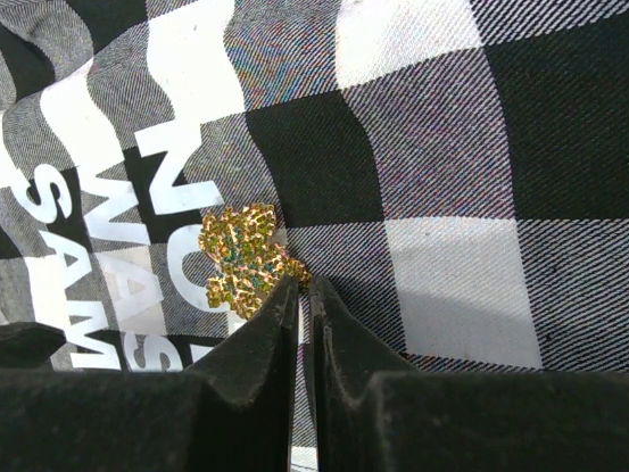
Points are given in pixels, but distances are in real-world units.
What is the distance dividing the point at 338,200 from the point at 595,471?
0.353ft

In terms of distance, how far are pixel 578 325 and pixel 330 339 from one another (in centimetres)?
5.7

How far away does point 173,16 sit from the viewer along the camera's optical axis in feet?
0.491

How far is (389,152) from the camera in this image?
0.399ft

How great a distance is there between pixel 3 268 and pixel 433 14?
0.854 feet

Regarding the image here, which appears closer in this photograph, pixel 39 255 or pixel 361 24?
pixel 361 24

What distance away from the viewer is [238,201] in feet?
0.515

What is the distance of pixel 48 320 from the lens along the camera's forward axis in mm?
251

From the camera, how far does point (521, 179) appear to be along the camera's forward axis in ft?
0.347

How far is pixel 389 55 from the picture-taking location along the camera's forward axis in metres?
0.112

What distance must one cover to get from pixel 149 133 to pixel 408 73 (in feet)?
0.322

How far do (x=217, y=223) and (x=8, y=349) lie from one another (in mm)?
80

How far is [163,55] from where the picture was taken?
156 millimetres

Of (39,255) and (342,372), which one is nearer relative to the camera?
(342,372)

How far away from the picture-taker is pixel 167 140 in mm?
166

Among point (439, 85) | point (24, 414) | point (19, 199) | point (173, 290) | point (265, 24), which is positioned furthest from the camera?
point (19, 199)

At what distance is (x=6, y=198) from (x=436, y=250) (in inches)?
8.42

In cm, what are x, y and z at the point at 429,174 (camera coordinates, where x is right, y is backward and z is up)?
(2.7, -11.7, 1.5)

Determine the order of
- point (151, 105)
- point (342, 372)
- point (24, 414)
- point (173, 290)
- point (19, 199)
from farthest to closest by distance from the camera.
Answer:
point (19, 199), point (173, 290), point (151, 105), point (342, 372), point (24, 414)

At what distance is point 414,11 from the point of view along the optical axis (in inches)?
4.15

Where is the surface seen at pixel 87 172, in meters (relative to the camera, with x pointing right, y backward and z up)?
(-0.092, -0.197, 0.026)

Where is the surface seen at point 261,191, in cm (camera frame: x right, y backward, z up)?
(-1.6, -15.0, 1.3)

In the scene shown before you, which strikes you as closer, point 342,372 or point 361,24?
point 342,372
